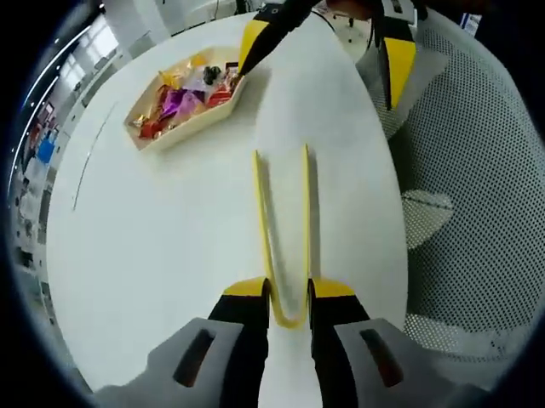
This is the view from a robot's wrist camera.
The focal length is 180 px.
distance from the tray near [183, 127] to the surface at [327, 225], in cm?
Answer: 16 centimetres.
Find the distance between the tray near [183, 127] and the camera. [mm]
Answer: 146 millimetres.
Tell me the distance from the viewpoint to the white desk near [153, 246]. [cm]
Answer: 15 centimetres.
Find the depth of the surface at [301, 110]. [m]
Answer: 0.18 metres.
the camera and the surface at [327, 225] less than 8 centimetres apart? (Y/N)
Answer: N.
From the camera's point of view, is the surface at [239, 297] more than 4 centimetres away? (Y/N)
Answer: Y.
